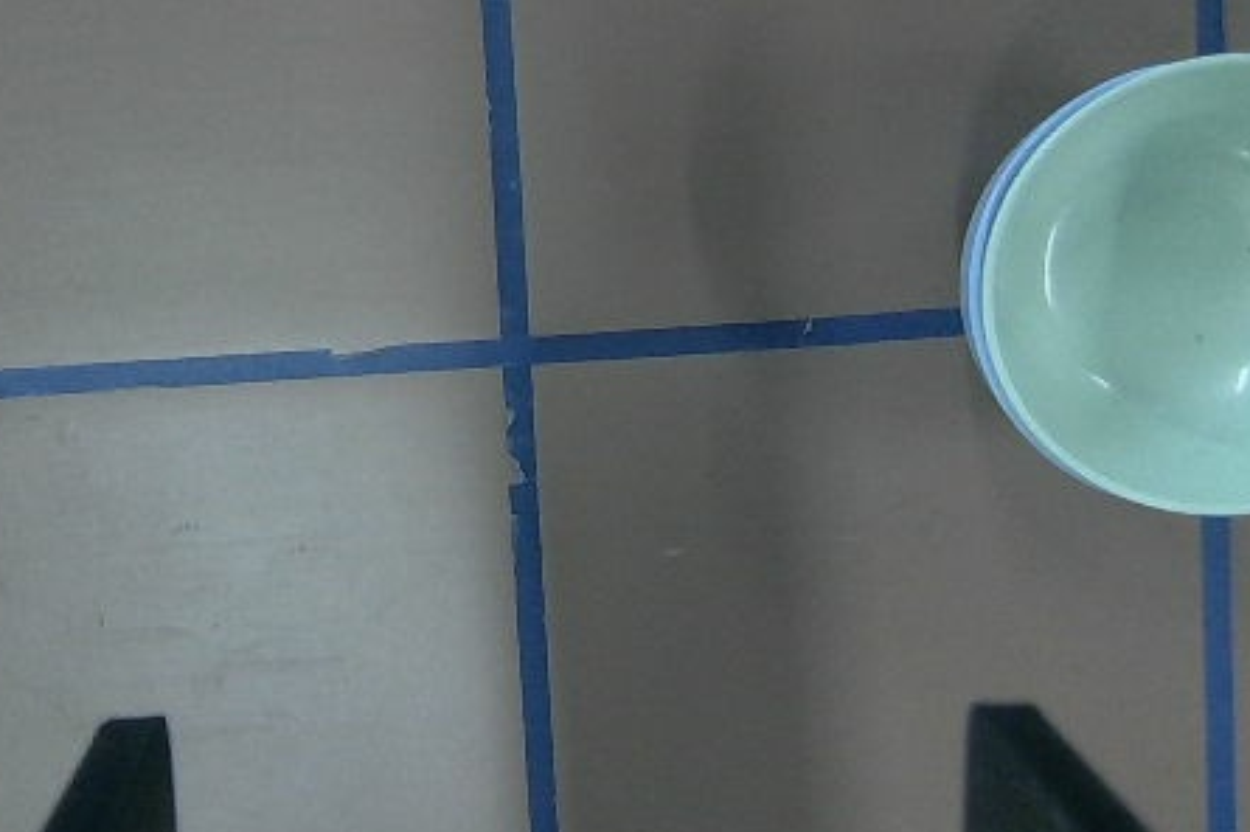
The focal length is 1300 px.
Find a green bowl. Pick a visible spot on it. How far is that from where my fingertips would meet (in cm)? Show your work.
Where the fingertips would meet: at (560, 739), depth ≈ 16.0 cm
Green bowl: at (1161, 237), depth ≈ 43.7 cm
Forward = object depth − fingertip depth = 43.7 − 16.0 = 27.7 cm
Right of the fingertips ≈ 22.3 cm
Down from the fingertips ≈ -6.9 cm
Total distance = √(forward² + right² + down²) = √(27.7² + 22.3² + (-6.9)²) = 36.2 cm
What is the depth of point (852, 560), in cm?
45.8
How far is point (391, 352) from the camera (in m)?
0.454
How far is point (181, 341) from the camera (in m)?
0.455
